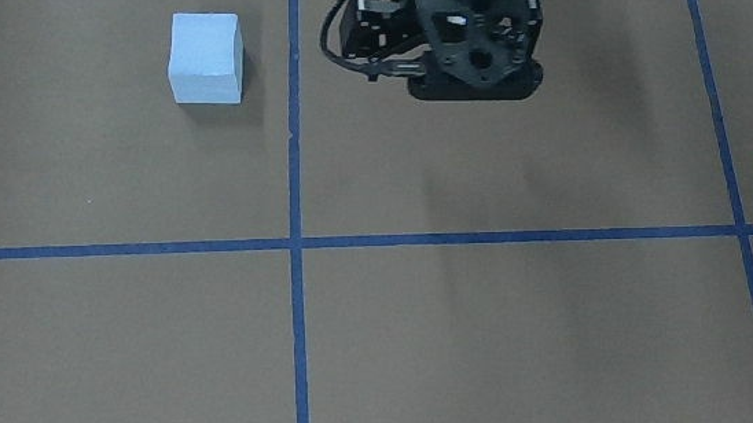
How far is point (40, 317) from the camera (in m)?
0.798
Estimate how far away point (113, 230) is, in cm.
83.5
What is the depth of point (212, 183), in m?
0.851
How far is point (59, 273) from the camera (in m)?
0.815
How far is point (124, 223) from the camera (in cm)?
83.7
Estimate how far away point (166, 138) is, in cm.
87.4
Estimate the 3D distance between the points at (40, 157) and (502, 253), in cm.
42.2
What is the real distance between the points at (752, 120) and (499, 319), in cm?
32.3
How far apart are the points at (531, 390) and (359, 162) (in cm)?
24.9
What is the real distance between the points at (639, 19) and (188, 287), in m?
0.512
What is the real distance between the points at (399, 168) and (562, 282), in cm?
17.7
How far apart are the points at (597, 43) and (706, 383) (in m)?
0.332
